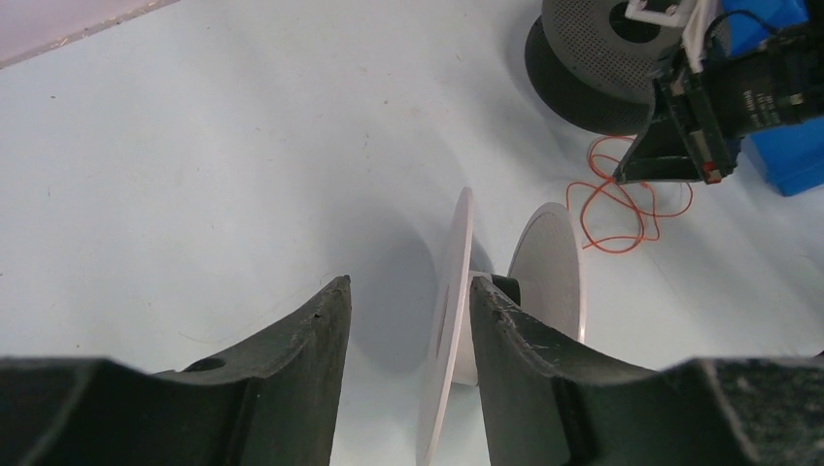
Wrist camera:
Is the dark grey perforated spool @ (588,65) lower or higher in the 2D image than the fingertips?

higher

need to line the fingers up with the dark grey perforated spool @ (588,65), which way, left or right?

right

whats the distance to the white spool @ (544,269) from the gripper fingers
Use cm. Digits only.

16.0

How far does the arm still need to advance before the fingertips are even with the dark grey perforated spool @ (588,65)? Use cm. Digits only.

31.5

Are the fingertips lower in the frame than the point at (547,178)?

yes

